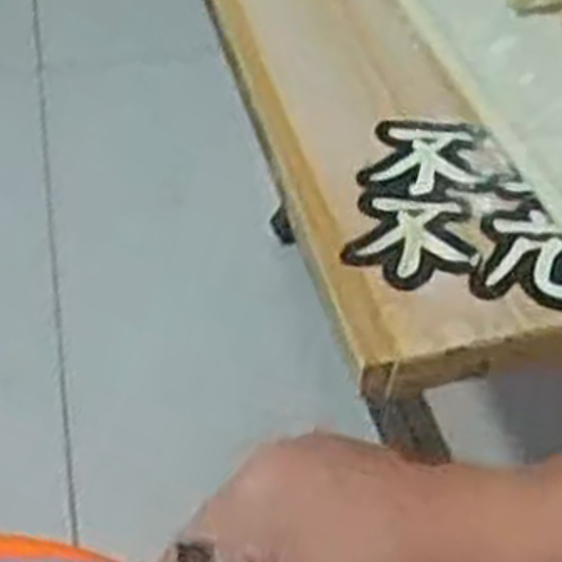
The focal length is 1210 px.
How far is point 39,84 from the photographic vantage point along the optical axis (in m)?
1.270

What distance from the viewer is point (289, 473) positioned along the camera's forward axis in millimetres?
334

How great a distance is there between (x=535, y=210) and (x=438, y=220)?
1.12 inches

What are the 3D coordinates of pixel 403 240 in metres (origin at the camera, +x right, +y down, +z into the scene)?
(0.036, -0.012, 0.356)

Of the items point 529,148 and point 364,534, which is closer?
point 364,534

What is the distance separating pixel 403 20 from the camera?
1.379 ft

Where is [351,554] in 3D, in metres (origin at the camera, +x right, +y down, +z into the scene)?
(0.018, 0.070, 0.318)

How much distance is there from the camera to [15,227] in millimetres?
1344

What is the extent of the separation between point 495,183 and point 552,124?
1.19 inches

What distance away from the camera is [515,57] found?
0.414 metres

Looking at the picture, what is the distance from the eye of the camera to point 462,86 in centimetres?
39.8

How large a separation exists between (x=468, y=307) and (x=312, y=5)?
14.5 centimetres

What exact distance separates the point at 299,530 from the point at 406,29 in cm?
18.5

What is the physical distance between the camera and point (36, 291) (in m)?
1.391

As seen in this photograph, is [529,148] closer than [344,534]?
No

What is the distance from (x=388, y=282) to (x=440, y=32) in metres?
0.116

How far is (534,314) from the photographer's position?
1.096ft

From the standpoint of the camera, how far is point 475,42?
416mm

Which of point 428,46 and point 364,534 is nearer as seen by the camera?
point 364,534

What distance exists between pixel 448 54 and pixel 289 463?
0.507ft

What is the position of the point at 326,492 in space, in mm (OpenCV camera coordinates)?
(12, 56, 329)
